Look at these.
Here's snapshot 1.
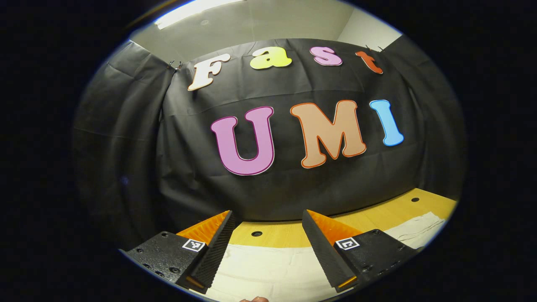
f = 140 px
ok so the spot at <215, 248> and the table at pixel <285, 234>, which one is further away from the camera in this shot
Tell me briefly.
Looks like the table at pixel <285, 234>.

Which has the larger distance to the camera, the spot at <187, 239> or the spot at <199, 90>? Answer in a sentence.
The spot at <199, 90> is farther.

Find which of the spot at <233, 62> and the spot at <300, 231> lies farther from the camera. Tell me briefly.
Probably the spot at <233, 62>.

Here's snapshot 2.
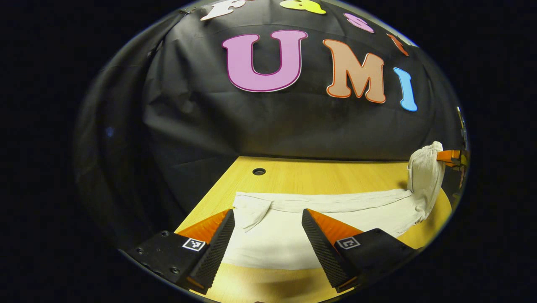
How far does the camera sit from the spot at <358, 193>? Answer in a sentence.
The spot at <358, 193> sits about 13.1 in away.

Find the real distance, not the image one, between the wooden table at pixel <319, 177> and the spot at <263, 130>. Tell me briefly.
Around 10.6 in, point to point.

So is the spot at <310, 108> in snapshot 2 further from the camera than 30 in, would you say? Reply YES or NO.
NO.

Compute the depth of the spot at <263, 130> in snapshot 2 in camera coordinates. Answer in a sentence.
The depth is 17.9 in.

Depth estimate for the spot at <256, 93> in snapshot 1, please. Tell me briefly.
Around 21.4 in.

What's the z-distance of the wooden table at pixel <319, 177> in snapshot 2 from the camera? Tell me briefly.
17.7 in or so.

